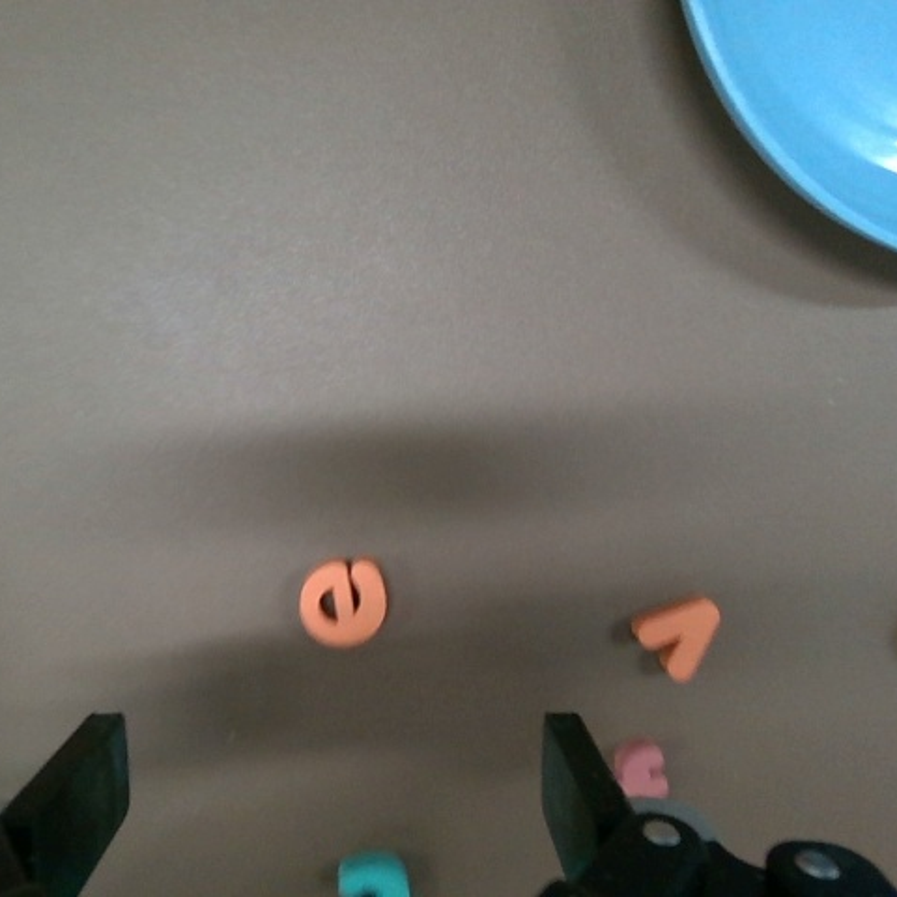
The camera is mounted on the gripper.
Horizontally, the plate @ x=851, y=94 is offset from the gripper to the right.
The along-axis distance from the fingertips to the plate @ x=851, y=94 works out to 5.9 centimeters.
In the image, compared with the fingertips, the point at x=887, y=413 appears higher.
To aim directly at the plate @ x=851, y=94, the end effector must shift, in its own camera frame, up.
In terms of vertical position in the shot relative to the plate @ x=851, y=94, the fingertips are further down.
